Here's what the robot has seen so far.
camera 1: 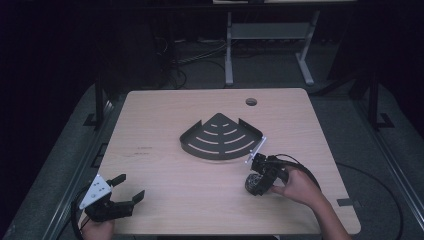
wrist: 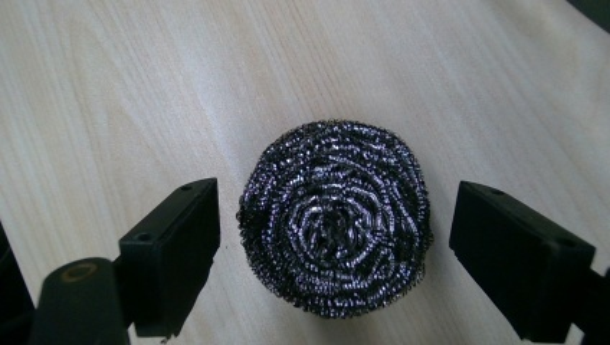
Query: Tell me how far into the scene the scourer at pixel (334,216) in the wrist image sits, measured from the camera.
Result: 3.3 inches.
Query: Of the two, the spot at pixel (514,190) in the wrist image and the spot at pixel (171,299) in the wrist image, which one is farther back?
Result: The spot at pixel (514,190) in the wrist image.
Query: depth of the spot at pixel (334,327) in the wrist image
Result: 4.8 inches.
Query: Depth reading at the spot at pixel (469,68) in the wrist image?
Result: 4.6 inches.
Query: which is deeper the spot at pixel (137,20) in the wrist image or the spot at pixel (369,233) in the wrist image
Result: The spot at pixel (137,20) in the wrist image.
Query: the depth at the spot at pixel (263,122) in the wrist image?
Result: 4.9 inches.
